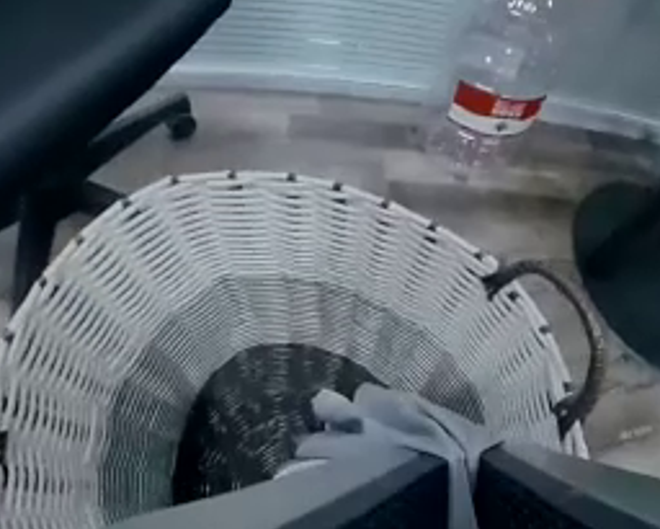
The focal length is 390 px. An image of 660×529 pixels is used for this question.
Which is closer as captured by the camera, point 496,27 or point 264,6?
point 496,27

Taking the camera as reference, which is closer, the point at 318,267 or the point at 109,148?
the point at 318,267

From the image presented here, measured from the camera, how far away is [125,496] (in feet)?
1.118

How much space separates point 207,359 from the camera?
479 mm

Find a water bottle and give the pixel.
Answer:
(509, 63)

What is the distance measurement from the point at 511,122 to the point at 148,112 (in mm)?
729

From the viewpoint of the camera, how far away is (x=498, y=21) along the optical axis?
59.2cm

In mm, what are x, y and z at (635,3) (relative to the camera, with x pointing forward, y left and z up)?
(633, -693, 654)

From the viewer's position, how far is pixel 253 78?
95.9cm

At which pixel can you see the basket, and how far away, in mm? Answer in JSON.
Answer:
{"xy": [125, 357], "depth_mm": 346}

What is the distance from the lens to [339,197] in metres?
0.310

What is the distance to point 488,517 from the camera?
0.298 feet

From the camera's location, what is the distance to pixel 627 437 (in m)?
0.550

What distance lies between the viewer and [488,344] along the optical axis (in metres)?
0.297

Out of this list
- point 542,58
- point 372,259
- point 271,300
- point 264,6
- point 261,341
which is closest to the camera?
point 372,259

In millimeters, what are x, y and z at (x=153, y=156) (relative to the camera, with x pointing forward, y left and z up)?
(857, 393, 229)

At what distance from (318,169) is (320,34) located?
0.333 meters

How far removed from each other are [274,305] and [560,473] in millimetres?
405

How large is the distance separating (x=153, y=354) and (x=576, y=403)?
1.210 feet
